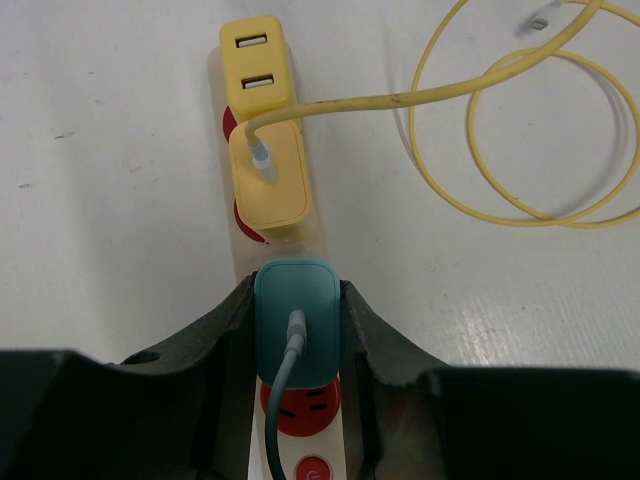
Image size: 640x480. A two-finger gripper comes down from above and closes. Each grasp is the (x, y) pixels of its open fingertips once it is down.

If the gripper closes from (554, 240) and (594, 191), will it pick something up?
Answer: No

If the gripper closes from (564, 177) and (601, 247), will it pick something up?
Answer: Yes

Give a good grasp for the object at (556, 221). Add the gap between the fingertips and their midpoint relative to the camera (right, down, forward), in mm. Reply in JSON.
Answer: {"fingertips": [[564, 193], [585, 238]], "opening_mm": 27, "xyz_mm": [140, -15, 212]}

